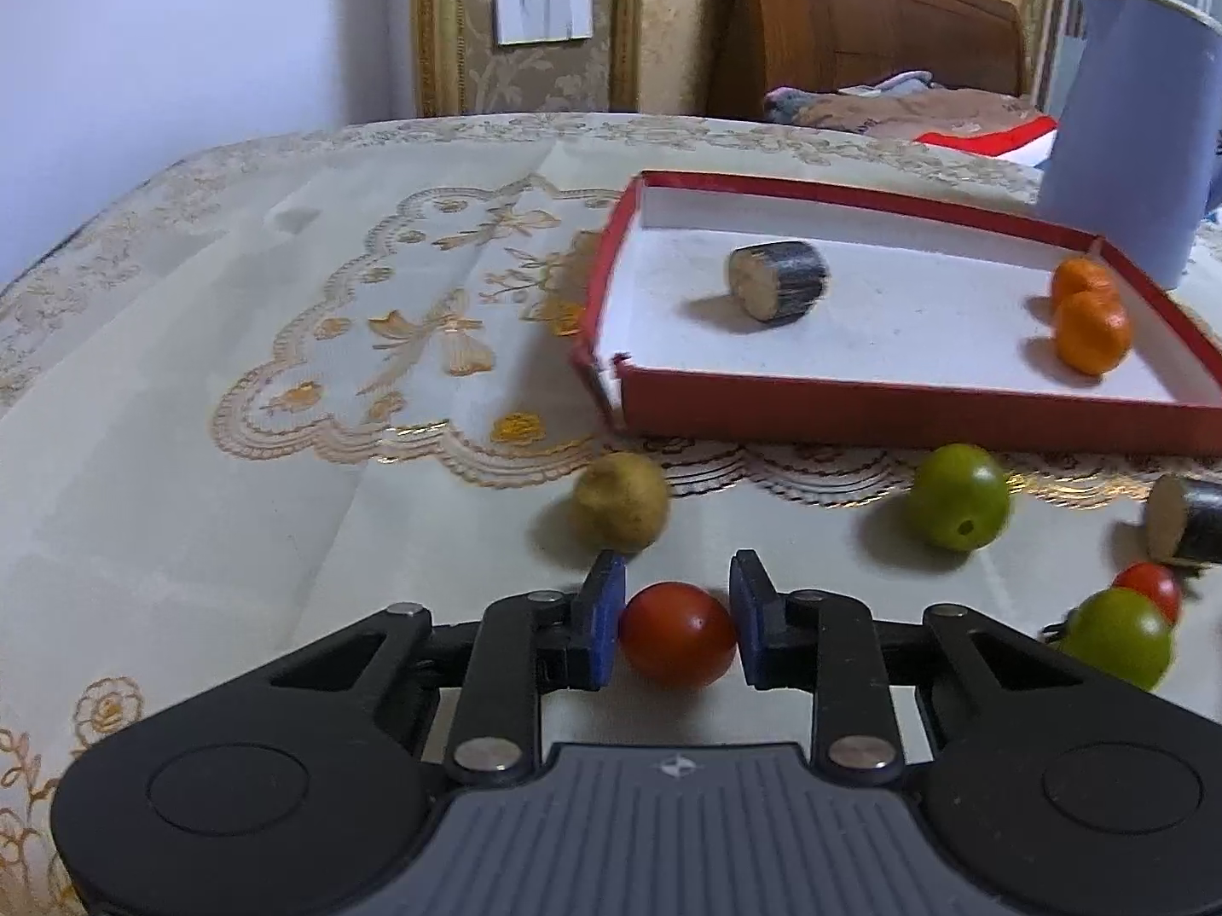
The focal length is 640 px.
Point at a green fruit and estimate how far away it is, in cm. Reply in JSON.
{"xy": [958, 496], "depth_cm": 17.9}
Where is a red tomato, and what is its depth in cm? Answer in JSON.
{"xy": [676, 635], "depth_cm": 13.2}
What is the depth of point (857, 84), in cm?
134.9
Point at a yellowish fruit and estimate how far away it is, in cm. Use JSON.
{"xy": [619, 501], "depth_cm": 17.4}
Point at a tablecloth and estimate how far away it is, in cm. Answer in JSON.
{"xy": [257, 495], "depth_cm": 18.8}
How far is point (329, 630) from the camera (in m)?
0.15
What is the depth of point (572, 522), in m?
0.18
